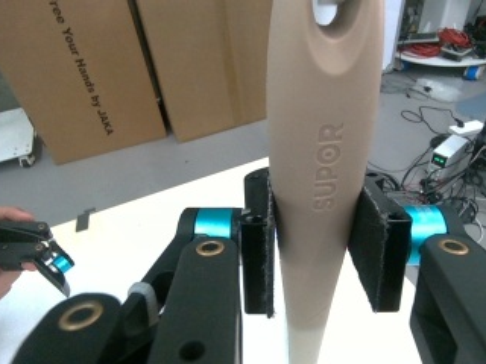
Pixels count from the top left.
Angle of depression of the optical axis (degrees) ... 39
